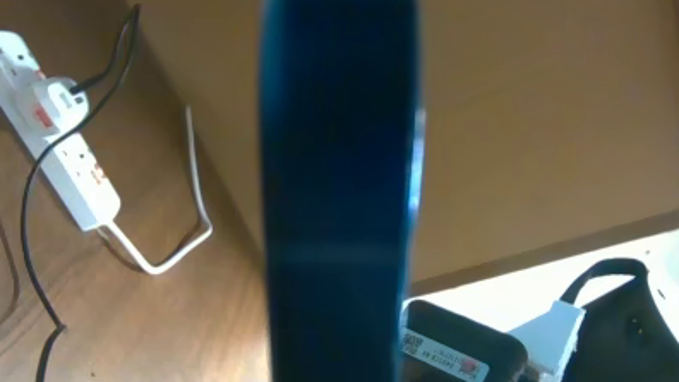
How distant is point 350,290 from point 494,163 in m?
0.90

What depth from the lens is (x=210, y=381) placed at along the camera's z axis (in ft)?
2.31

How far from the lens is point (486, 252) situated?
969 millimetres

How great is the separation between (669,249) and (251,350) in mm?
2338

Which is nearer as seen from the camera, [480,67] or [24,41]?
[24,41]

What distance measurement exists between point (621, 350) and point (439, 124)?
701mm

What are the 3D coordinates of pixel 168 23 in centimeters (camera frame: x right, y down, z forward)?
(-27.2, -26.7, 91.1)

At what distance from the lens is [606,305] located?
0.785 ft

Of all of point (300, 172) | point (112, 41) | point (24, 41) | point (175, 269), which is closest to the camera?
point (300, 172)

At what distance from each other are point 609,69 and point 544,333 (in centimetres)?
79.6

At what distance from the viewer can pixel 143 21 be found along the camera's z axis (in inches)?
35.97

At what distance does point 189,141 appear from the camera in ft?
3.03

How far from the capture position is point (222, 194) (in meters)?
0.98

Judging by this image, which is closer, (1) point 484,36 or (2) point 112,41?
(2) point 112,41

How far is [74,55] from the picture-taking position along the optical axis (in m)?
0.70

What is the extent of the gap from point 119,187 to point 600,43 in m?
0.72

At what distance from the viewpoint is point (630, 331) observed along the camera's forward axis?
0.23m

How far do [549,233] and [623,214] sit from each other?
122 mm

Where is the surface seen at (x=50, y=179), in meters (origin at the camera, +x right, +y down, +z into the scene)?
(-0.289, -0.011, 0.559)

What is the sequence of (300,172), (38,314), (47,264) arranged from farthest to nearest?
(47,264) → (38,314) → (300,172)

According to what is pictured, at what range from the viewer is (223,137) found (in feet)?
3.18

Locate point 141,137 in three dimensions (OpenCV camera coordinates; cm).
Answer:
(-27.3, -7.2, 77.9)

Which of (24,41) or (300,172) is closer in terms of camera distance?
(300,172)
